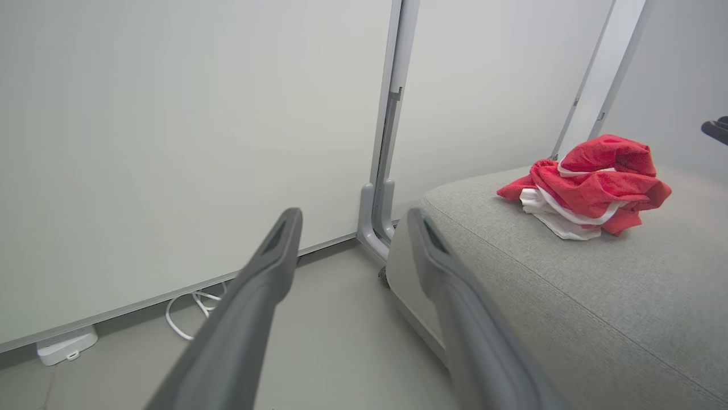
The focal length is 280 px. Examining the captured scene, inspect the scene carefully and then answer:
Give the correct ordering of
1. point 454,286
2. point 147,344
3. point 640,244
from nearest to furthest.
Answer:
point 454,286 < point 640,244 < point 147,344

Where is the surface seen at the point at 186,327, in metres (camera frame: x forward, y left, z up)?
(0.612, 0.397, -0.294)

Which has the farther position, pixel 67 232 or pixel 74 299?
pixel 74 299

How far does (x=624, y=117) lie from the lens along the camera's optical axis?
41.45 inches

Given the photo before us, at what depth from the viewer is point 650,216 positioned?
471mm

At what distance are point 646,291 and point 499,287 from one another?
0.548 feet

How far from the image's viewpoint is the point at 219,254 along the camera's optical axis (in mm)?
628

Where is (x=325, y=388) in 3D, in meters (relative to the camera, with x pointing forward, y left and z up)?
(0.531, 0.073, -0.371)

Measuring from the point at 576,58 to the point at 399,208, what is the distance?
97.6 centimetres

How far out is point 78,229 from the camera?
45.3 centimetres

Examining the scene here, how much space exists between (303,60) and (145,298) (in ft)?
1.950

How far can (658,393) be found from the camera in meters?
0.257

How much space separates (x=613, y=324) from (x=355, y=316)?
511mm

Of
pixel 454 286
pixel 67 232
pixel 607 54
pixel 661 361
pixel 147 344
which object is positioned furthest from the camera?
pixel 607 54

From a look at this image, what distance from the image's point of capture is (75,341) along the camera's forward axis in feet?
1.719

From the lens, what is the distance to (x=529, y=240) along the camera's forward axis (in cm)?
40.8

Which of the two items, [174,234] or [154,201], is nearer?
[154,201]

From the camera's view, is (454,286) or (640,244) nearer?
(454,286)

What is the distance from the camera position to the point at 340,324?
0.661 meters

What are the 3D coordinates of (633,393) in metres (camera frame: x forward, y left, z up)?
(0.270, -0.283, -0.206)

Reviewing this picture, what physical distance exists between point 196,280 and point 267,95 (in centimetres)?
44.1

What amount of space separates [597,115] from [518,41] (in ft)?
1.912

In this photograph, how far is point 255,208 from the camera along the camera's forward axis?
0.629 m
